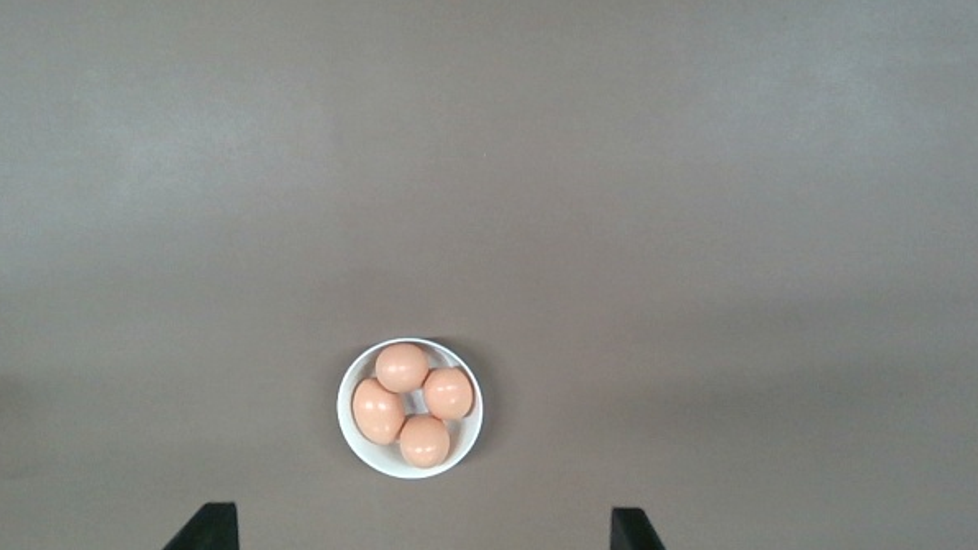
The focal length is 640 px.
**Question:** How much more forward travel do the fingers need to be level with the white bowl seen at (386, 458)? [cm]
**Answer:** 35.8

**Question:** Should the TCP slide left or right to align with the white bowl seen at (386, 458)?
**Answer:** left

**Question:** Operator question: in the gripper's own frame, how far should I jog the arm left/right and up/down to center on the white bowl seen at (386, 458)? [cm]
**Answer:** left: 5.7 / down: 12.4

